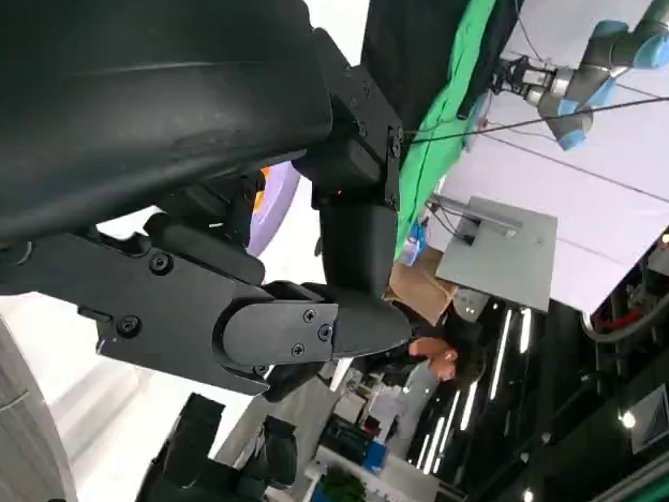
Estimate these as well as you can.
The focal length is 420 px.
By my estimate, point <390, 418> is 618.1 cm from the camera.
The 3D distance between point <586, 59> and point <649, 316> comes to 373.1 cm.
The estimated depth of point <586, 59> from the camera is 103.3 cm.
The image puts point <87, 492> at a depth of 37.3 cm.
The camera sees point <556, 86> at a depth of 108.9 cm.
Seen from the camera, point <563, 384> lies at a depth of 451.0 cm.
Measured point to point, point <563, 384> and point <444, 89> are 471.0 cm apart.
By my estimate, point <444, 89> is 77.8 cm from the camera.
